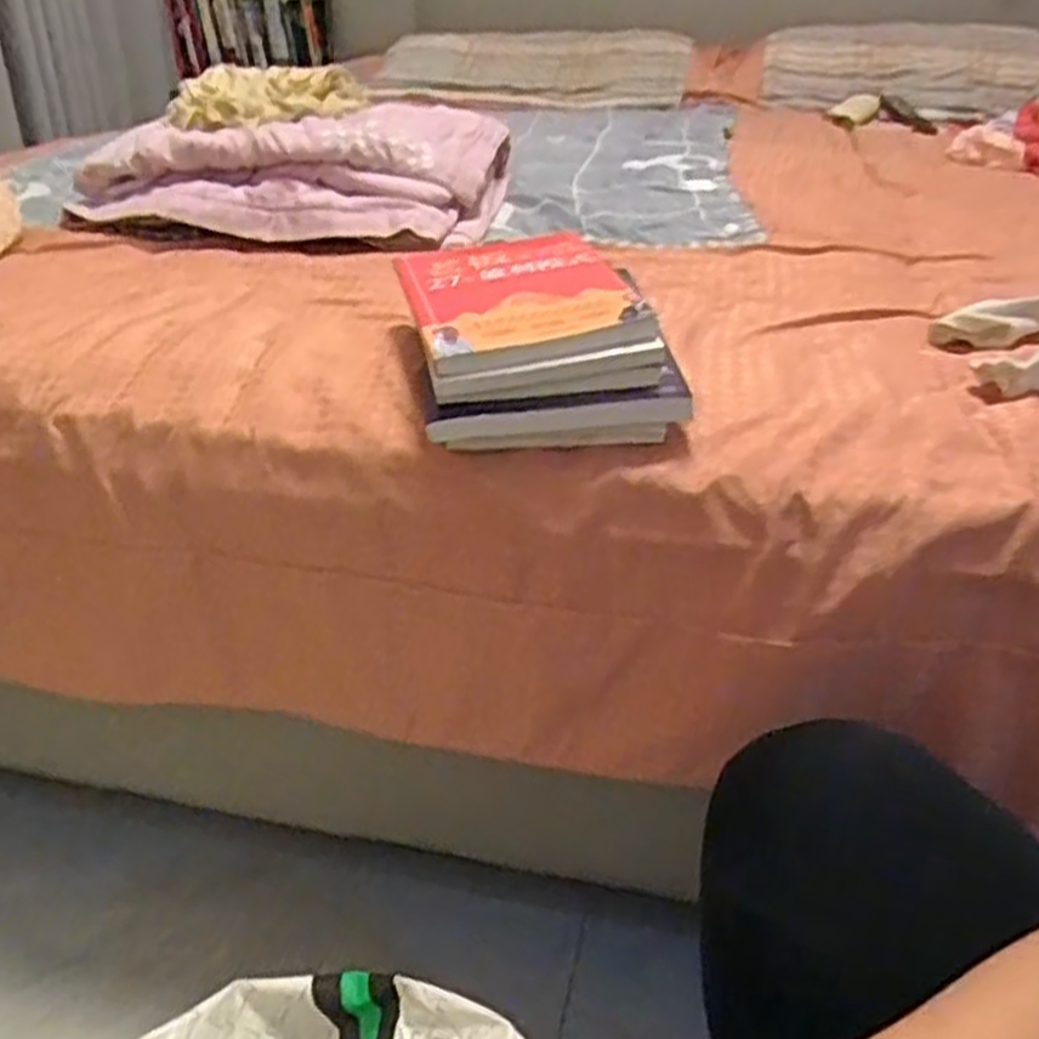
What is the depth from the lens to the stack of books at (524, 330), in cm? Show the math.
Opposite edges: (426, 377), (684, 377)
Physical size across the view ≈ 18.2 cm
Size in pixels = 684 − 426 = 258 px
Focal length ≈ 950 px
Depth = focal length × physical size ÷ size in pixels = 950 × 18.2 ÷ 258 = 67.0 cm
